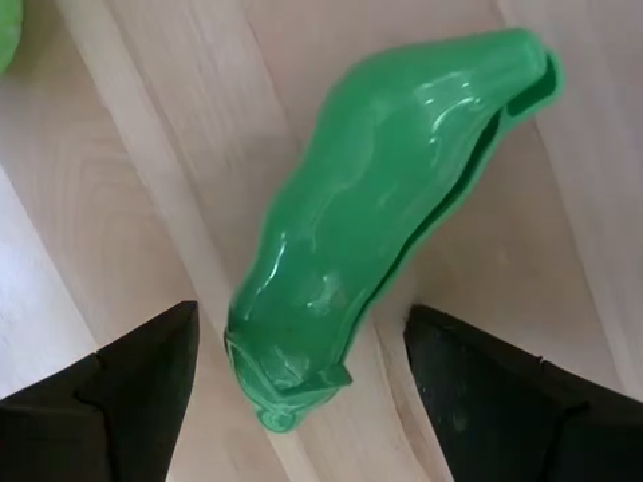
What's the lateral misalignment of the glossy green toy fruit @ x=425, y=106 relative to the jaws in cm? 1.5 centimetres right
What's the camera's distance to the glossy green toy fruit @ x=425, y=106 in cm? 6.9 centimetres
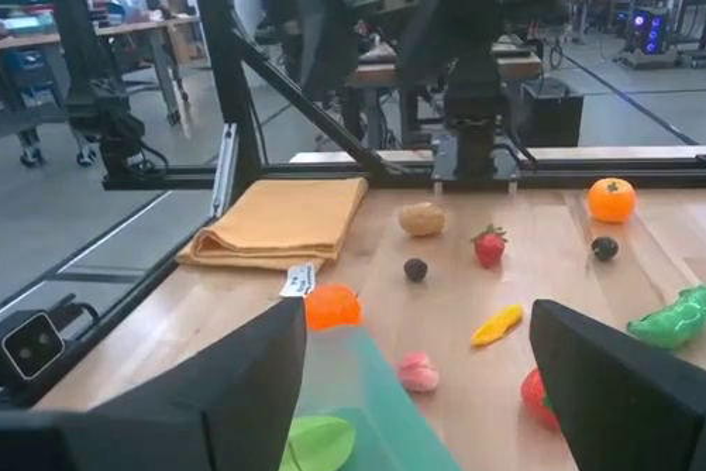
What's the lateral misalignment of the strawberry @ x=488, y=241 relative to the jaws in cm? 10.6 centimetres right
What's the camera's distance to the green pepper @ x=672, y=325 in cm? 35.1 centimetres
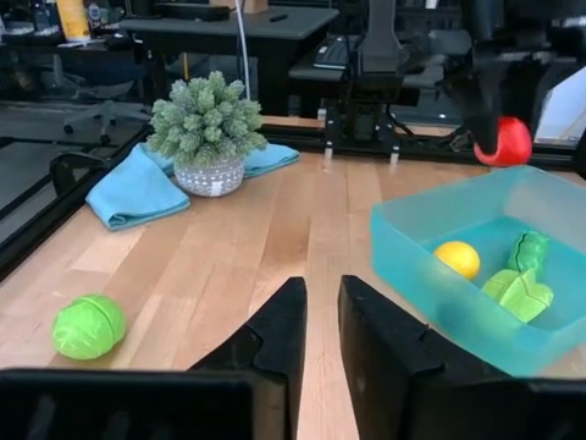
What's the lateral misalignment of the yellow lemon @ x=455, y=252 relative to the jaws in cm? 15.4 centimetres right
What's the camera's distance to the yellow lemon @ x=455, y=252 in cm? 37.5 centimetres
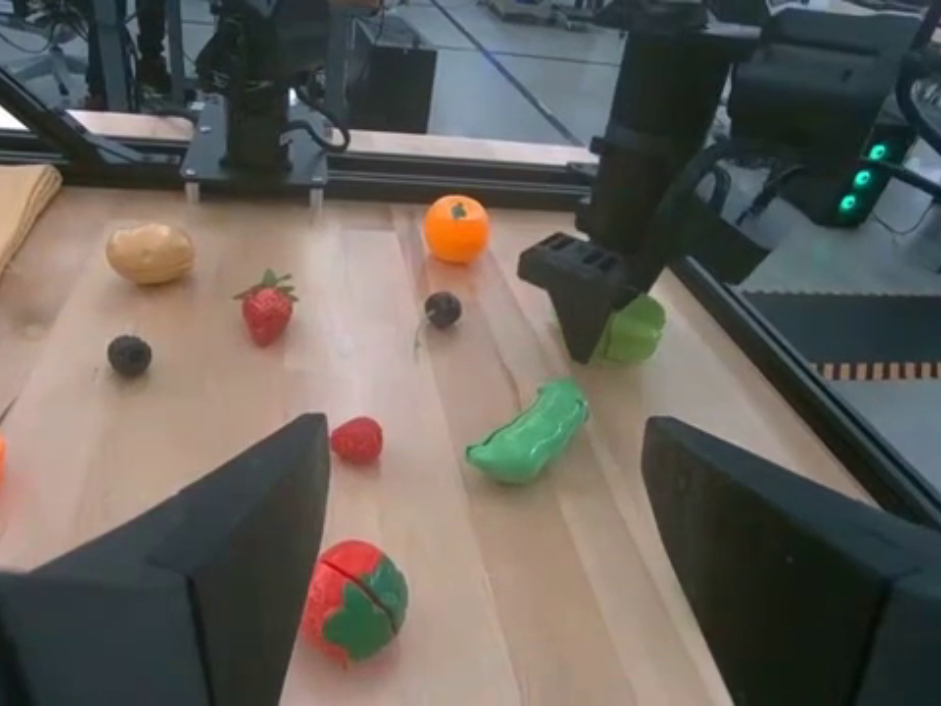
What's the lateral misalignment of the strawberry @ x=267, y=301 relative to the jaws in cm? 10.4 centimetres left
What's the camera's distance to the strawberry @ x=267, y=301 in cm? 40.0 centimetres
